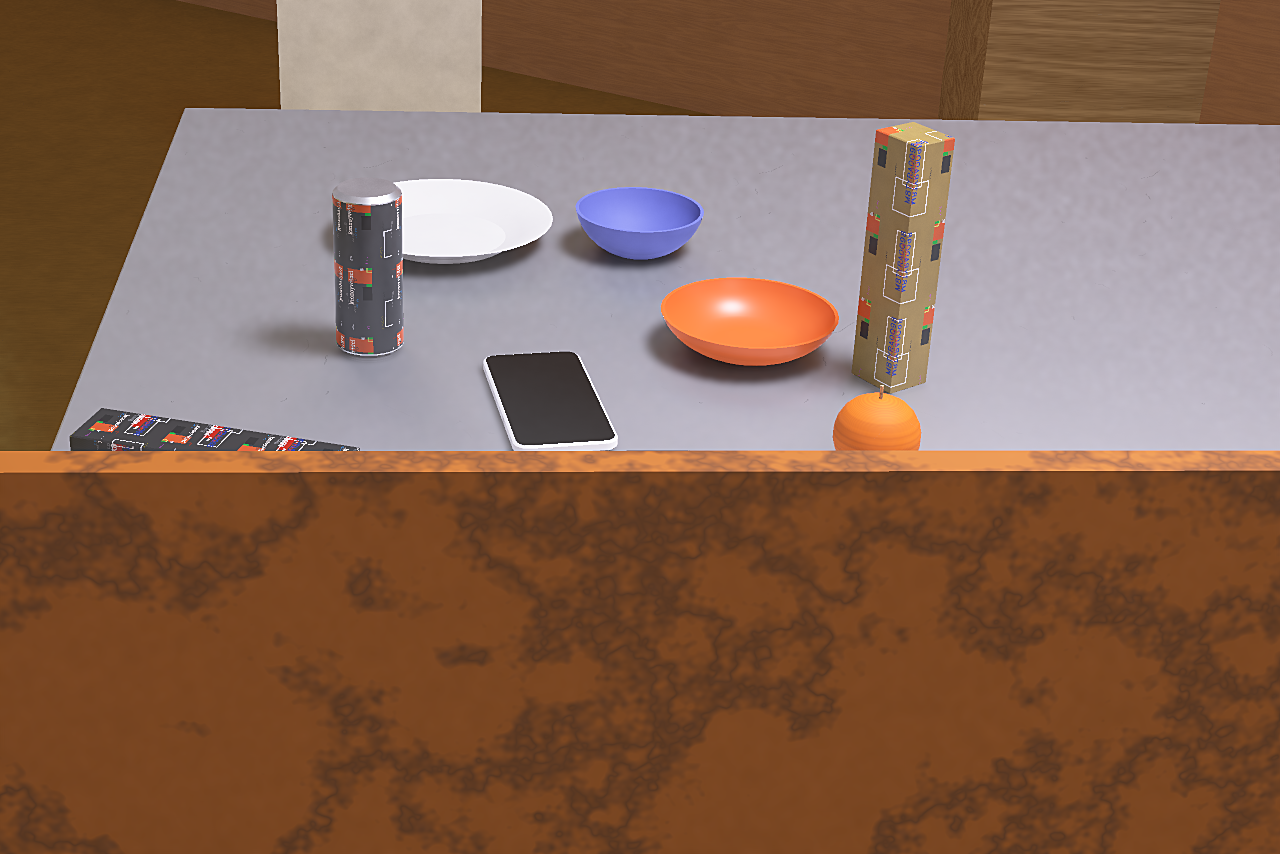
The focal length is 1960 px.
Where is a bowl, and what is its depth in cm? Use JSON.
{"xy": [639, 217], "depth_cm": 181.3}
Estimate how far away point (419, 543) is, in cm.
87.4
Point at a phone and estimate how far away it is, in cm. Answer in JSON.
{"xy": [549, 402], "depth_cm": 147.2}
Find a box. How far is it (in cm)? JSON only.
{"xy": [902, 255], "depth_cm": 148.0}
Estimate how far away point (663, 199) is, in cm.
181.0
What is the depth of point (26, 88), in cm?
467.1
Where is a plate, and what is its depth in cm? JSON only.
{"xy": [467, 220], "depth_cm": 181.5}
